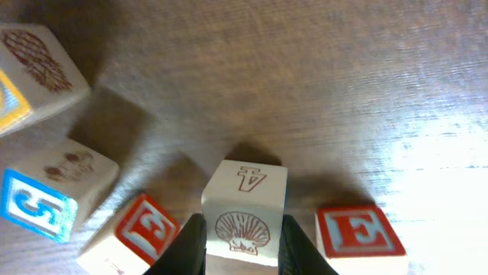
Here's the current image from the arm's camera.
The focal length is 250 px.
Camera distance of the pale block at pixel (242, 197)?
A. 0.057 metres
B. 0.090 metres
B
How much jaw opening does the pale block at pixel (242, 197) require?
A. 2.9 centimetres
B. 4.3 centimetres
A
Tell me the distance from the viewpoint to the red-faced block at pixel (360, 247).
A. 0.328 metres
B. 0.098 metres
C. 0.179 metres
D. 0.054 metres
B
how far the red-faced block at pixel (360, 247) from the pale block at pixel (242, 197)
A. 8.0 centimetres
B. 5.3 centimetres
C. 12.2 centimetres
B
